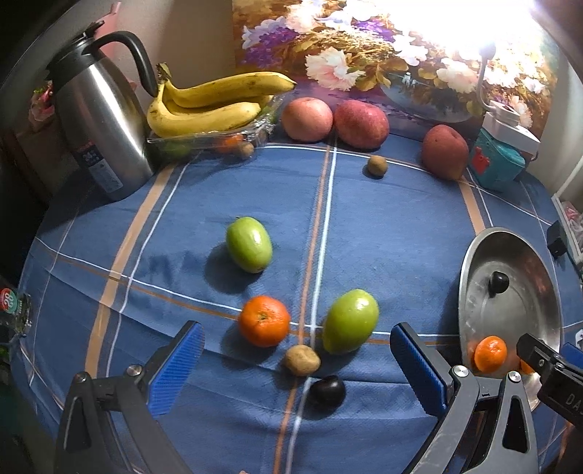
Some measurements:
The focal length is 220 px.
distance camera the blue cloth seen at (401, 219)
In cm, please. Approximately 22.2 centimeters.
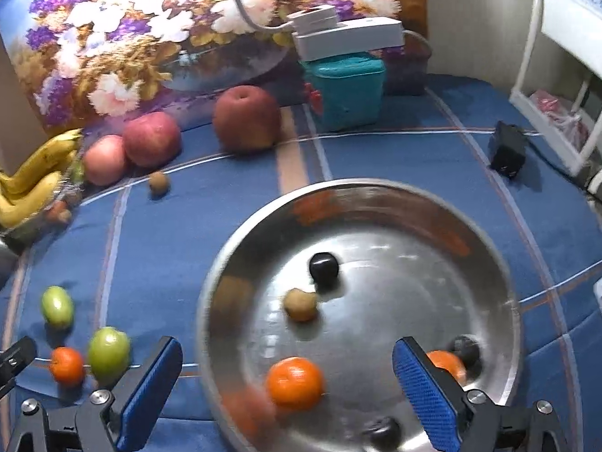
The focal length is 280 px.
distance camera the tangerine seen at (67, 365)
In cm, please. Approximately 18.1 centimeters.
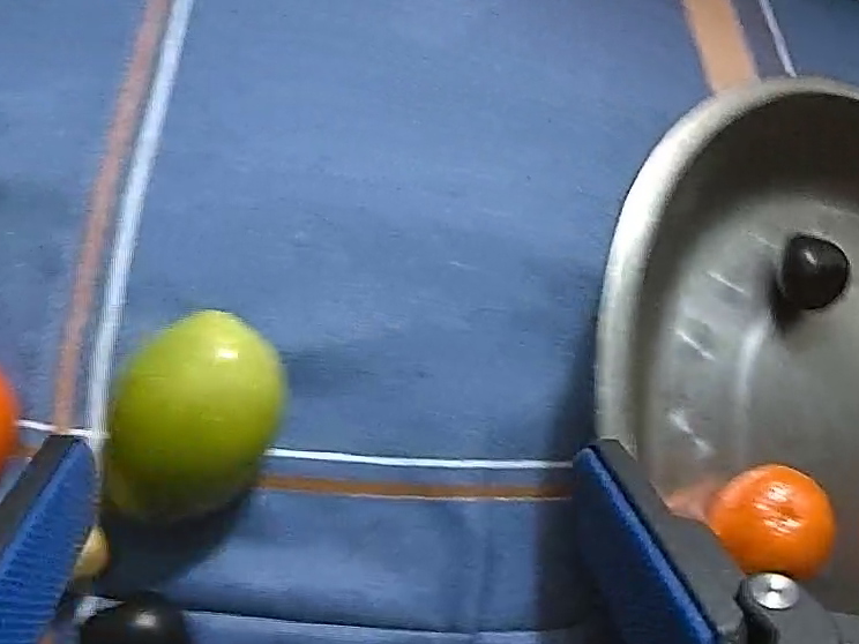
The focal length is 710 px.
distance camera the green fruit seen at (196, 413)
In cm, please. Approximately 14.7 centimeters.
